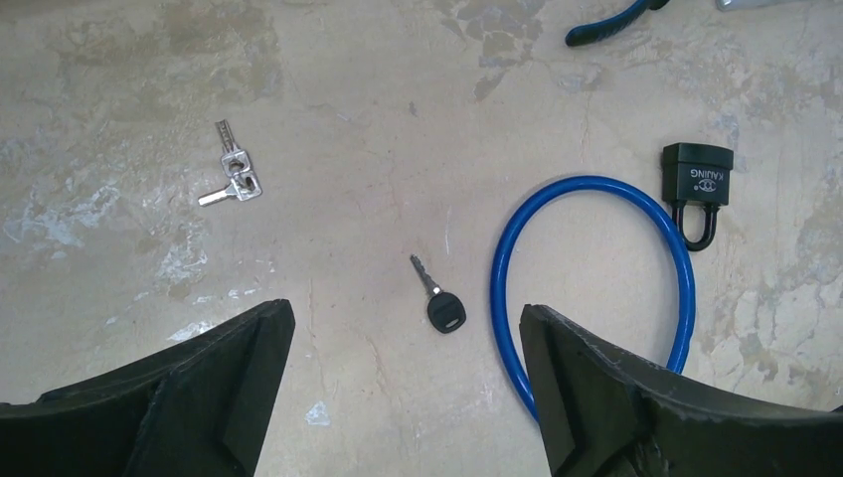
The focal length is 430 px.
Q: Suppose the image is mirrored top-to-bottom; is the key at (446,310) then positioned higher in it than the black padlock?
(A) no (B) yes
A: B
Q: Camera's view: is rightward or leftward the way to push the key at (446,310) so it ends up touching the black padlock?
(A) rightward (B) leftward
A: A
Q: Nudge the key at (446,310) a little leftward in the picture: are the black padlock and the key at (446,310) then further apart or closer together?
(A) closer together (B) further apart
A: B
